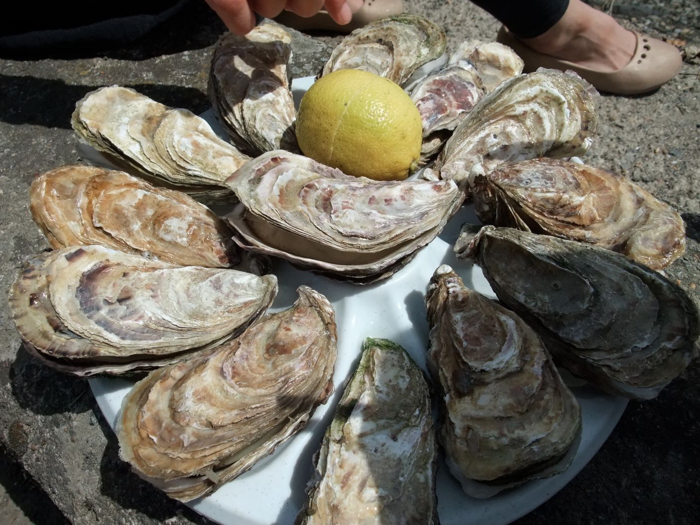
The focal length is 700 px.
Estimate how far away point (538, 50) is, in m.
0.538
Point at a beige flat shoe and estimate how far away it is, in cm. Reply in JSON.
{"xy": [618, 81], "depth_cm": 53.5}
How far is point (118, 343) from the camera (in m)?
0.341
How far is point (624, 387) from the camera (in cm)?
33.6
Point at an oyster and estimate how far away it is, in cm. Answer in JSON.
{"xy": [127, 308], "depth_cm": 34.9}
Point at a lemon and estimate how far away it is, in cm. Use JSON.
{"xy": [360, 125], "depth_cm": 37.2}
